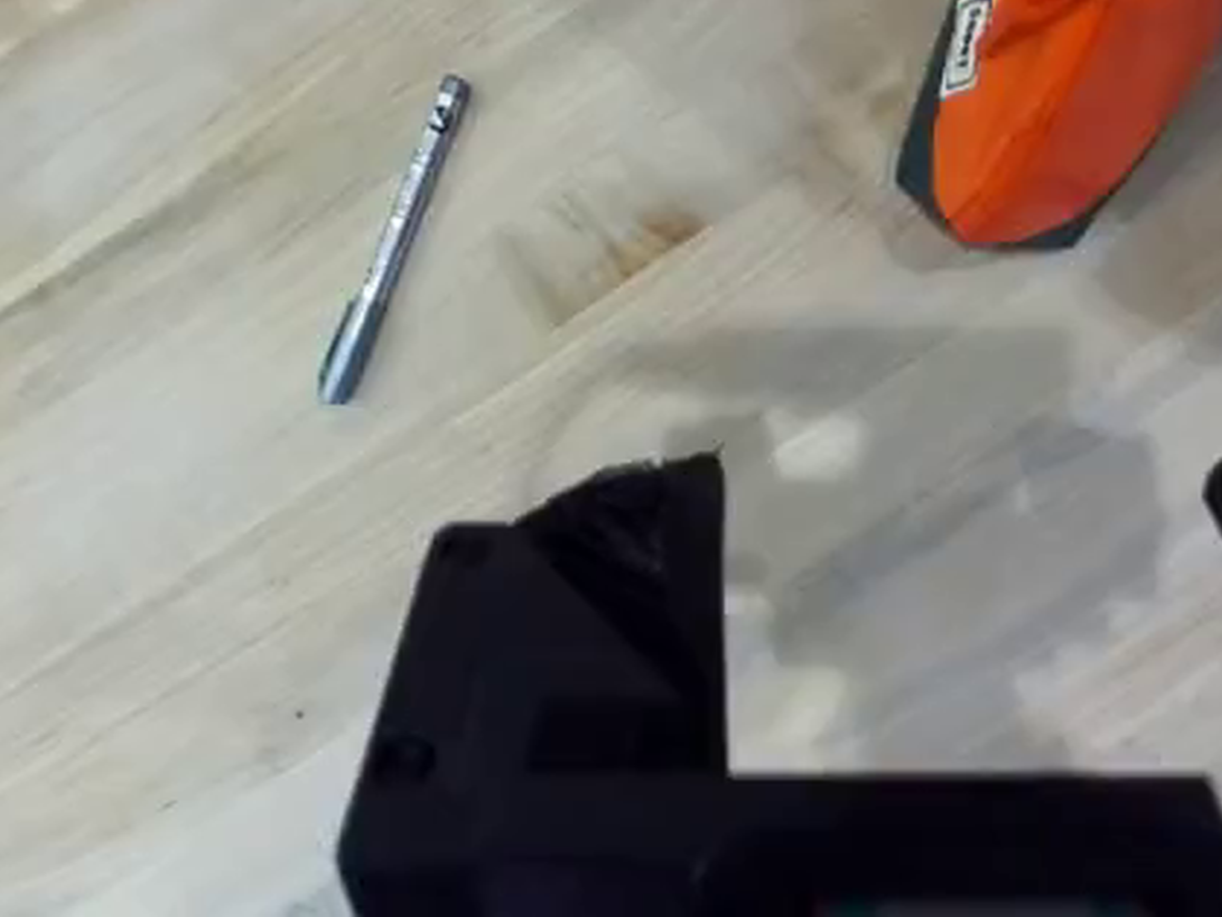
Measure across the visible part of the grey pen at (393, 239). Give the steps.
True size: about 14.3 cm
Opposite edges: (329, 402), (459, 77)
Size in pixels = sqrt((459 - 329)^2 + (402 - 77)^2) = 350 px
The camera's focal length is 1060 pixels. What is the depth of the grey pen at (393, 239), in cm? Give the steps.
Depth = focal length * true size / size in pixels = 1060 * 14.3 / 350 = 43.3 cm
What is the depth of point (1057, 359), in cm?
42.3
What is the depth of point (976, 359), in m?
0.425
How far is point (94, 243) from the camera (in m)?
0.448
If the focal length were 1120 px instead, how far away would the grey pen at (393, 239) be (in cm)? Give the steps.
Depth = focal length * true size / size in pixels = 1120 * 14.3 / 350 = 45.8 cm
